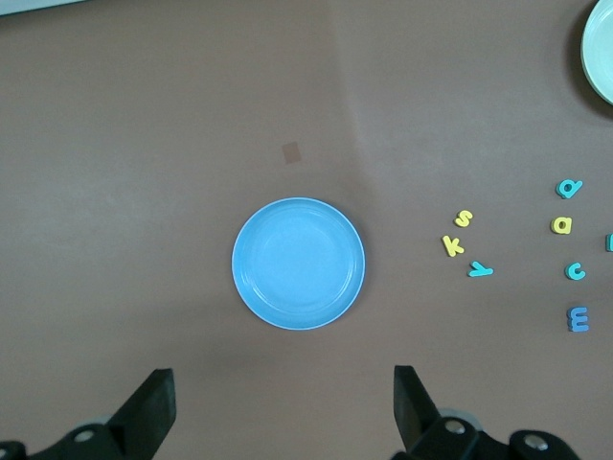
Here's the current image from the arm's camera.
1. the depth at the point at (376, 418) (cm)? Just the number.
57.9
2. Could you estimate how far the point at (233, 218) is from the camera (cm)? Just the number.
57.6
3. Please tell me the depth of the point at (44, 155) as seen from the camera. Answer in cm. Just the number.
58.8
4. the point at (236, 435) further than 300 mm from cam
yes
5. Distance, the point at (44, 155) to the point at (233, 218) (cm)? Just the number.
32.2
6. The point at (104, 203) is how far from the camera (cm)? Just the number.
58.7
